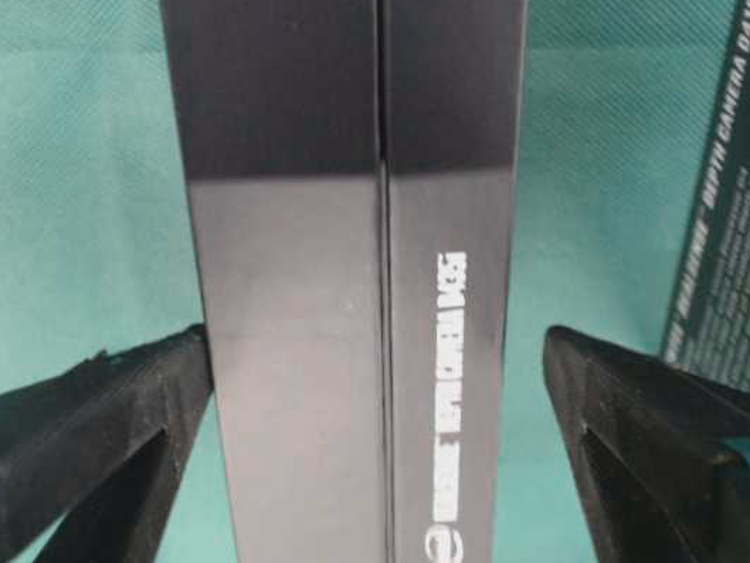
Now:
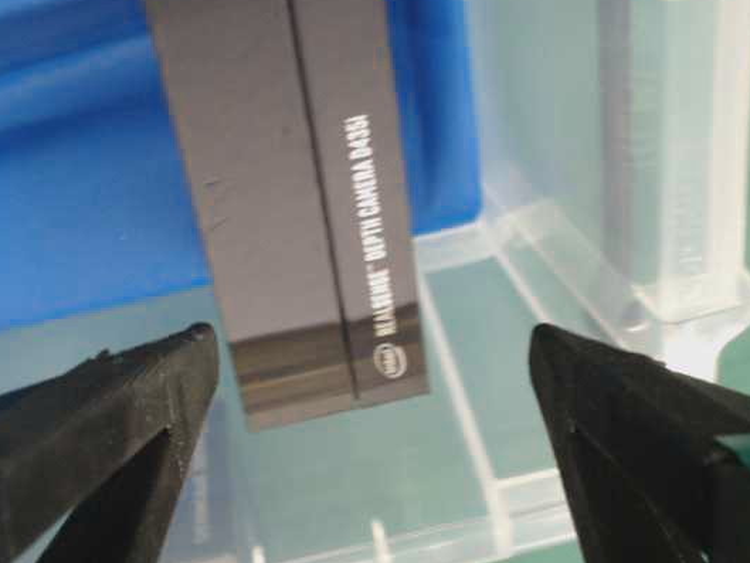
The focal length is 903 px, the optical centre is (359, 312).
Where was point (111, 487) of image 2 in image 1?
on the gripper
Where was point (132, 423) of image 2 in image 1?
on the gripper
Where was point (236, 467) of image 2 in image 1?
out of view
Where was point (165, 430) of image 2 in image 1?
on the gripper
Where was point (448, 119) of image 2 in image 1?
out of view
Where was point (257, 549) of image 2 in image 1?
out of view
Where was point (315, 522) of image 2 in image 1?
out of view
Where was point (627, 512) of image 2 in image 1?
on the gripper
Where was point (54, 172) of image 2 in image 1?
out of view
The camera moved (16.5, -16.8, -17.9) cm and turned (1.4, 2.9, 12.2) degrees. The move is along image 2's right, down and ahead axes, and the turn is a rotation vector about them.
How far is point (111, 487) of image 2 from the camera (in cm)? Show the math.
Same point in image 1: it moves with the camera, so can't triangulate
Depth ~ 14.0 cm
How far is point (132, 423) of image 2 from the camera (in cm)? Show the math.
Same point in image 1: it moves with the camera, so can't triangulate
Depth ~ 14.2 cm
